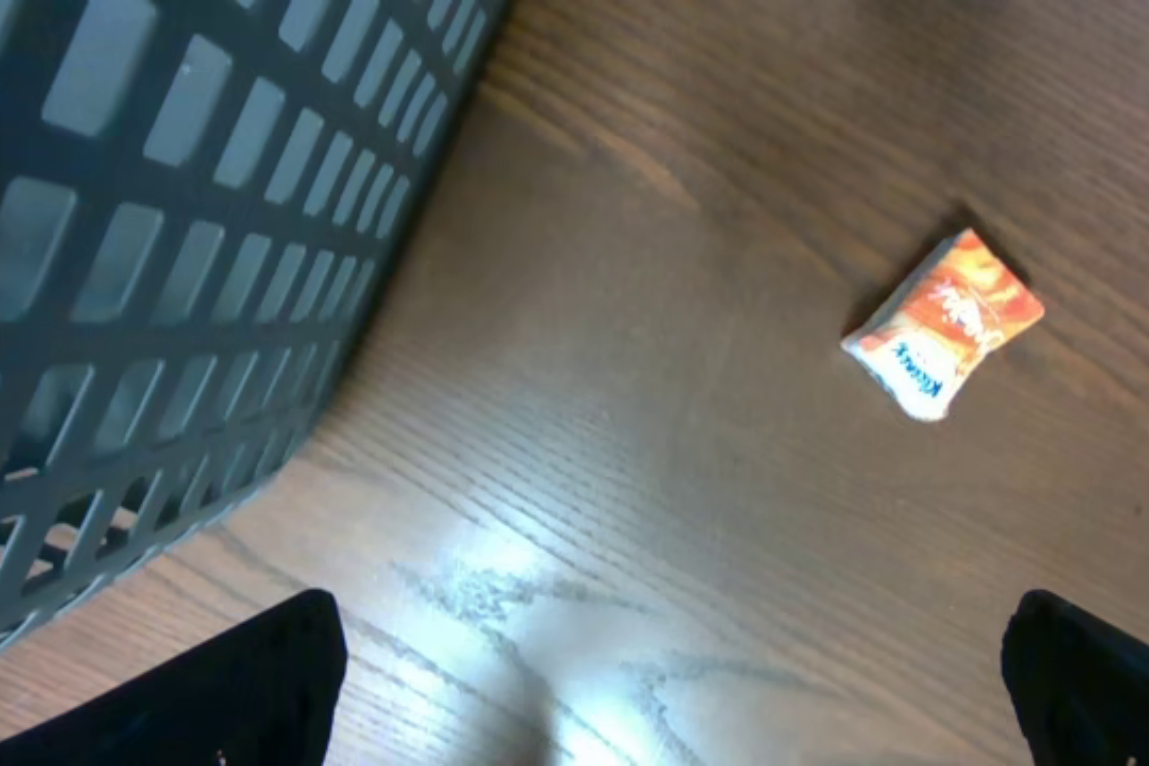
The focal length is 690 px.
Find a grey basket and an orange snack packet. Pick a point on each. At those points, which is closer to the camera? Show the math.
Grey basket: at (220, 128), depth ~ 15.1 cm
Orange snack packet: at (960, 307), depth ~ 29.8 cm
Depths: 15.1 < 29.8
Answer: grey basket
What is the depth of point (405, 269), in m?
0.331
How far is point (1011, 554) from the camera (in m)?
0.339
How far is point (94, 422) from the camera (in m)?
0.155
